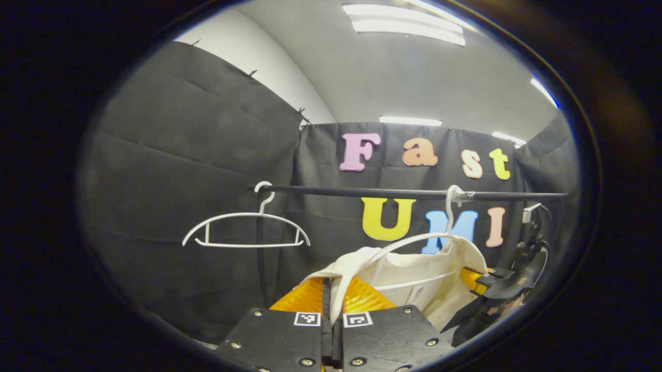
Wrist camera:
Of the two, the surface at column 382, row 225 and the surface at column 294, row 75, the one nearest the camera is the surface at column 382, row 225.
Measured from the camera, the surface at column 319, row 199 is 40.1 inches away.
The range from the camera to the surface at column 328, row 277 is 5.1 inches.
The distance separating the surface at column 331, row 201 and the surface at column 382, row 225 is roughly 13.4 inches.
Along the optical axis, the surface at column 331, row 201 lies beyond the surface at column 451, row 267 by 33.0 inches.
The surface at column 286, row 210 appears at a camera distance of 41.2 inches.
The actual distance between the surface at column 451, row 267 and the surface at column 286, row 210 is close to 39.3 inches.
